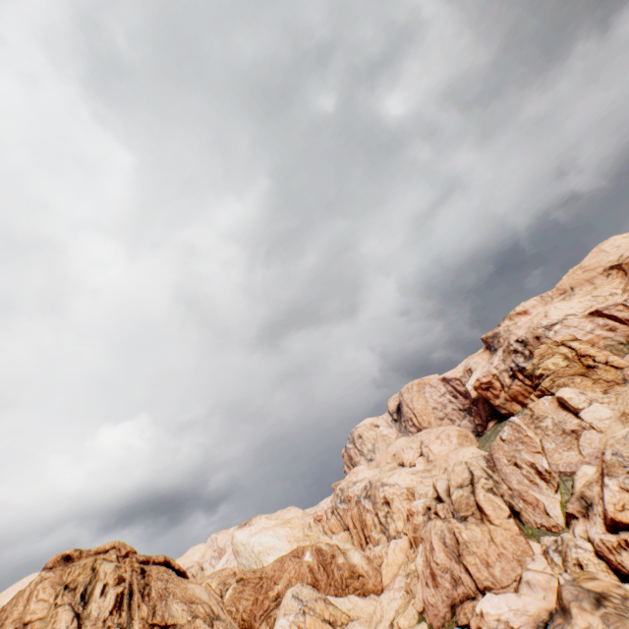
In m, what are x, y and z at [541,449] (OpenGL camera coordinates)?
(19.68, -11.74, -27.33)

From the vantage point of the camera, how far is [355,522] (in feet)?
252

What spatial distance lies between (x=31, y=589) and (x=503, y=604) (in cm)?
4419

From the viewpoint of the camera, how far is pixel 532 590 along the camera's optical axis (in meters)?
21.9

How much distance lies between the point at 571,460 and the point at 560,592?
11.0 meters

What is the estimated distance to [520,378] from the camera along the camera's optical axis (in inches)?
2975

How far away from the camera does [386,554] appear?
187 feet

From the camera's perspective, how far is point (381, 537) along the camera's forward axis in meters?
68.0

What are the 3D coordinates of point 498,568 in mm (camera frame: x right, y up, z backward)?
(14722, -20296, -25125)

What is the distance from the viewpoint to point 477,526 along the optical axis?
27.9m

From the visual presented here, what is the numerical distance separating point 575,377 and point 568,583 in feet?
58.5

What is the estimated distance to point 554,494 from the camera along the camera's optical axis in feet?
85.3

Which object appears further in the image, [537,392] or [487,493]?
[537,392]

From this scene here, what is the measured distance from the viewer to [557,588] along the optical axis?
19547 millimetres

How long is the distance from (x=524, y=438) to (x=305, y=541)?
4764 centimetres

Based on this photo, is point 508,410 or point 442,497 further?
point 508,410

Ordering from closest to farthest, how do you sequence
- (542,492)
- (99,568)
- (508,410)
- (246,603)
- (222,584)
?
1. (542,492)
2. (99,568)
3. (246,603)
4. (222,584)
5. (508,410)

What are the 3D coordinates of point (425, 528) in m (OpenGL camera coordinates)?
(11.63, -22.49, -33.09)

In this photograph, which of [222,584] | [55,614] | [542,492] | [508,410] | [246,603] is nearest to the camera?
[542,492]

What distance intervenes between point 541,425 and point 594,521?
31.0 feet

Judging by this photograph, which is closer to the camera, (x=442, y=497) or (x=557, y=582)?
(x=557, y=582)

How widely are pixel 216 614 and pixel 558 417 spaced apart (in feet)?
152

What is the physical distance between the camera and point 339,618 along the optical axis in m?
40.3
